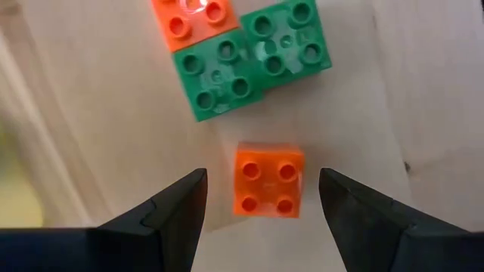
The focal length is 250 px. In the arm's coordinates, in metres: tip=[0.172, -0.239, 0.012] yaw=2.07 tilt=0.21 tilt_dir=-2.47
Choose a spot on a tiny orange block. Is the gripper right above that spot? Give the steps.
Tiny orange block: at (269, 180)
Spot straight below the gripper: (265, 179)
Error right in the picture ≈ 0.002 m
Error up in the picture ≈ -0.001 m
Picture right, in the arm's axes = (cos(yaw), sin(yaw)) = (cos(2.07), sin(2.07)) = (-0.479, 0.878)
Picture up, in the arm's axes = (-sin(yaw), cos(yaw)) = (-0.878, -0.479)
Move = error right * picture right + error up * picture up = 0.002 * (-0.479, 0.878) + (-0.001) * (-0.878, -0.479) = (0.000, 0.002) m
Target = tip + move = (0.172, -0.239) + (0.000, 0.002) = (0.172, -0.237) m
Distance to move = sqrt(0.000^2 + 0.002^2) = 0.002 m
Lined up (within 0.02 m)? 0.002 < 0.02, so yes
